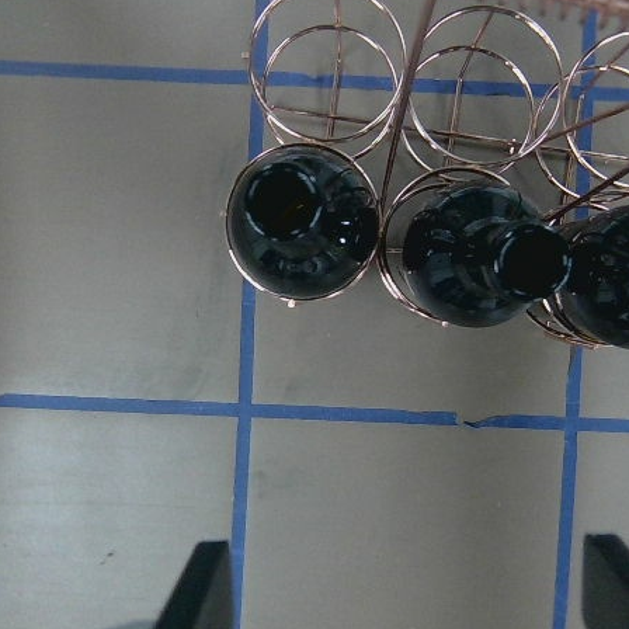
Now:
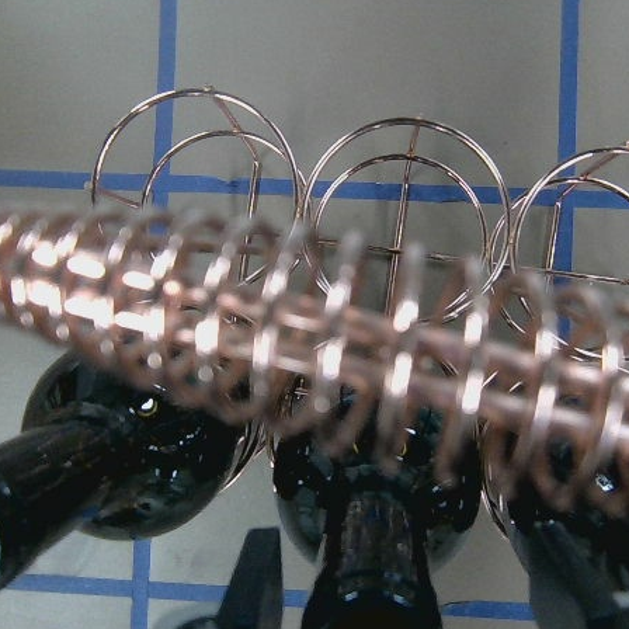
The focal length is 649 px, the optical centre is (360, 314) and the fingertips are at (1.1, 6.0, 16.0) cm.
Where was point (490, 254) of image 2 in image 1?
[535, 126]
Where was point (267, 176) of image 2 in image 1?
[347, 72]
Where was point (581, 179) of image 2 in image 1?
[607, 67]
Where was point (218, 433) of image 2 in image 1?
[371, 223]
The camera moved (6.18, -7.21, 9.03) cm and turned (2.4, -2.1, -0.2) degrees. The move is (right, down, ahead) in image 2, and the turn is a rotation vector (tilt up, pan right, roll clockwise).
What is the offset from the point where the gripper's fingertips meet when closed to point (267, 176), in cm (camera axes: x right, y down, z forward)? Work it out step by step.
In image 1: (347, 72)
Lens distortion: small
With the camera's turn undone = (347, 72) rotated by (-2.4, 2.1, 0.2) degrees = (372, 103)
Disparity in x = 372 - 267 = 105 px
Pixels from centre = 372 - 360 = 12 px
Depth = (focal length * move right - pixels from centre * move ahead) / disparity = (649 * 6.18 - 12 * 9.03) / 105 = (4010.82 - 108.36) / 105 = 3902.46 / 105 = 37.2 cm
Right of the camera = (x - centre x) * depth / focal length = (267 - 360) * 37.2 / 649 = -5.3 cm
Down from the camera = (y - centre y) * depth / focal length = (176 - 314) * 37.2 / 649 = -7.9 cm
From the fingertips = (right, down, depth) - fingertips = (-5.3, -7.9, 37.2) - (1.1, 6.0, 16.0) = (-6.4, -13.9, 21.2) cm
Between the fingers? no
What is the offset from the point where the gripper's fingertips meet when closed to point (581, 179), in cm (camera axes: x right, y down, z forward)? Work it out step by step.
In image 1: (607, 67)
Lens distortion: small
With the camera's turn undone = (607, 67) rotated by (-2.4, 2.1, 0.2) degrees = (632, 95)
Disparity in y = 95 - 179 = -84 px
Pixels from centre = 95 - 314 = -219 px
Depth = (focal length * move down - pixels from centre * move ahead) / disparity = (649 * (-7.21) - (-219) * 9.03) / (-84) = (-4679.29 - (-1977.57)) / (-84) = -2701.72 / (-84) = 32.2 cm
Right of the camera = (x - centre x) * depth / focal length = (581 - 360) * 32.2 / 649 = 11.0 cm
Down from the camera = (y - centre y) * depth / focal length = (179 - 314) * 32.2 / 649 = -6.7 cm
From the fingertips = (right, down, depth) - fingertips = (11.0, -6.7, 32.2) - (1.1, 6.0, 16.0) = (9.9, -12.7, 16.2) cm
Between the fingers? no
